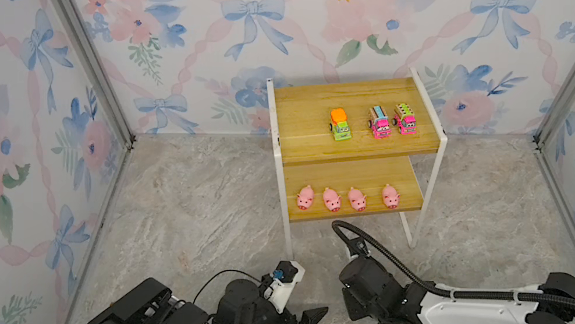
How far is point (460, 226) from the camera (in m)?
1.045
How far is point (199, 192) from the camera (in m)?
1.108
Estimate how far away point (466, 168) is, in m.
1.161
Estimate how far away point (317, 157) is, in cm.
73.7
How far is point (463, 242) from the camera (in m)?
1.018
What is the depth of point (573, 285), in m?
0.499
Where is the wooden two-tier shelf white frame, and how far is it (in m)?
(359, 147), 0.753 m
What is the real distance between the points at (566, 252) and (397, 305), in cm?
56.4
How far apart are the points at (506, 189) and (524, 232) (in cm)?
13.0
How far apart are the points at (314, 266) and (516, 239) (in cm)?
48.0
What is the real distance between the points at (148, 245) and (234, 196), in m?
0.231
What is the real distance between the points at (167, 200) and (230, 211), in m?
0.167
